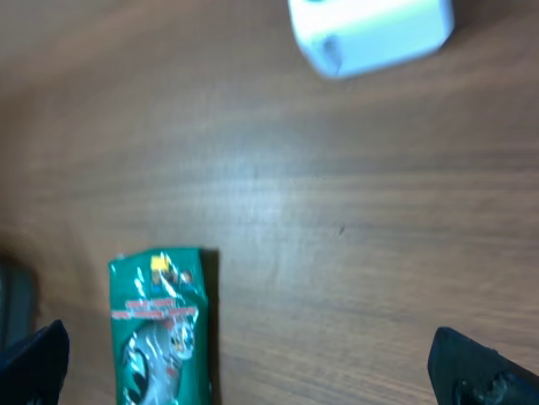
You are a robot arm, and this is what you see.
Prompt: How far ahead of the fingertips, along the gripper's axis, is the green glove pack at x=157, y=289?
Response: 21.7 centimeters

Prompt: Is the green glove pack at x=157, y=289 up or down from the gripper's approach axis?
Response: down

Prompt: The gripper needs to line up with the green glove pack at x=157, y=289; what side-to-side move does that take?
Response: 8.7 centimeters to the left

